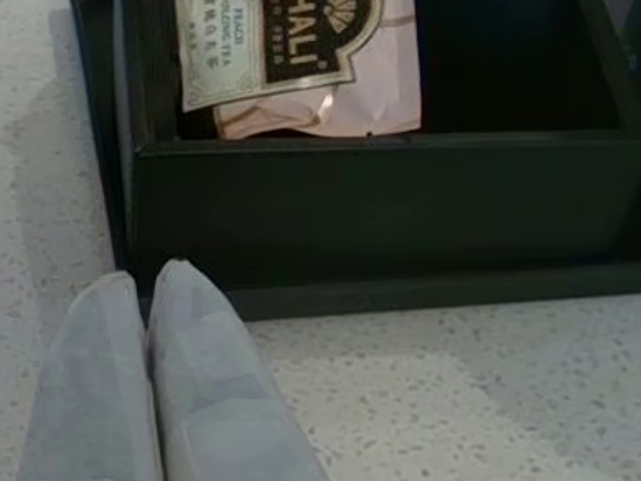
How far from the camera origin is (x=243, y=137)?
371mm

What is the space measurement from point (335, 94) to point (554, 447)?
13.1 centimetres

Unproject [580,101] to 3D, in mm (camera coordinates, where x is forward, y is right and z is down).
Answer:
(415, 86, -46)

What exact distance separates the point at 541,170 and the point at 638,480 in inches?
4.00

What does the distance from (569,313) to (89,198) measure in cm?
18.0

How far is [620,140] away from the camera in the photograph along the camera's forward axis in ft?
1.25

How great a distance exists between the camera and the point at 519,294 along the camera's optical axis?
0.40m

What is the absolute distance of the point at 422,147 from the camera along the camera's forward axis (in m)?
0.36

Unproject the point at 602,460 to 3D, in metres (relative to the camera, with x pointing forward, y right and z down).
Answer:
(0.356, 0.084, 0.069)

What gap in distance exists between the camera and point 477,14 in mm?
429

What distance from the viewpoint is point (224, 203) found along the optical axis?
35.8 cm

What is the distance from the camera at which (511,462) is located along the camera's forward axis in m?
0.35

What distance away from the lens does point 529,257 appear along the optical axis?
405 mm

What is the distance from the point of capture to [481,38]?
0.43 m

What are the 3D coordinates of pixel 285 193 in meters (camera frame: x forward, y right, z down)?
(0.360, -0.012, -0.014)
